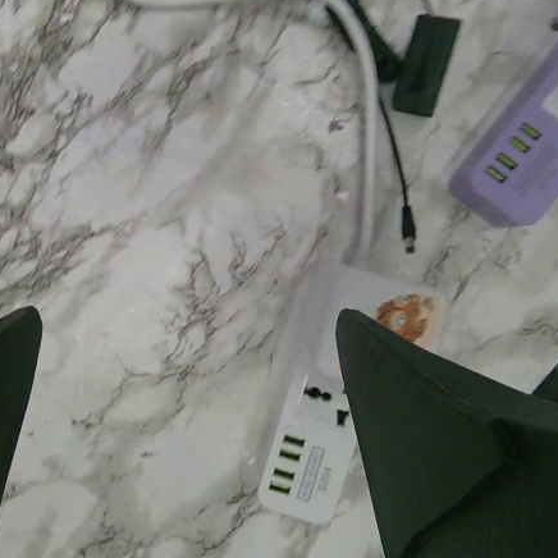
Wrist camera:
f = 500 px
Sweeping across the picture rightward, which of the purple power strip located at x=545, y=136 or the white power strip located at x=315, y=439 gets touched first?
the white power strip
To keep a napkin apart from the purple power strip located at x=545, y=136, which side of the photo, right or left, should it be placed on?
left
